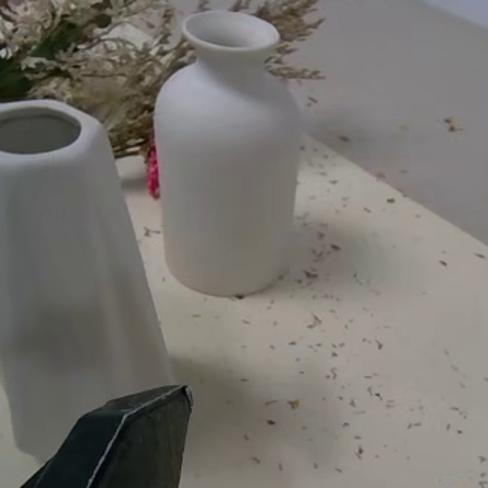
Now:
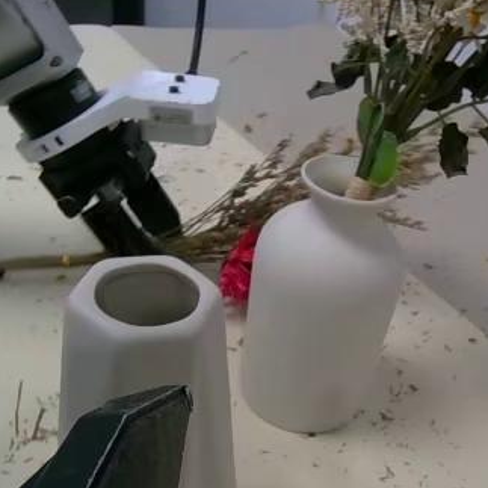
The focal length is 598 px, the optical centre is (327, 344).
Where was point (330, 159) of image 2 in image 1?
[211, 15]
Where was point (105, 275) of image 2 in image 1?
out of view
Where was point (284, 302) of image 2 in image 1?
[188, 163]
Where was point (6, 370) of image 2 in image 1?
out of view
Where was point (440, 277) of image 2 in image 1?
[357, 147]
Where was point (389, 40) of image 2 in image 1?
out of view
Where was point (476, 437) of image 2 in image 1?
[398, 283]
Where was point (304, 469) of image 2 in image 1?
[236, 326]
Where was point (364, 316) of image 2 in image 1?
[267, 168]
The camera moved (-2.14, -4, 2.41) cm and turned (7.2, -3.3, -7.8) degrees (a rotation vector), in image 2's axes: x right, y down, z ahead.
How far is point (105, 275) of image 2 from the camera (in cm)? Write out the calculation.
Same point in image 1: out of view, so can't triangulate
Depth ≈ 17.8 cm
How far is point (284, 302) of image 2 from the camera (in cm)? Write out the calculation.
Same point in image 1: (188, 163)
Lens distortion: small
With the camera's turn undone = (188, 163) rotated by (-7.2, 3.3, 7.8) degrees = (247, 230)
Parallax in y = 230 - 302 = -72 px
Pixels from centre = 230 - 344 = -114 px
Depth = (focal length · move down - pixels from centre · move ahead) / parallax = (598 · (-4) - (-114) · 2.41) / (-72) = (-2392 - (-274.74)) / (-72) = -2117.26 / (-72) = 29.4 cm
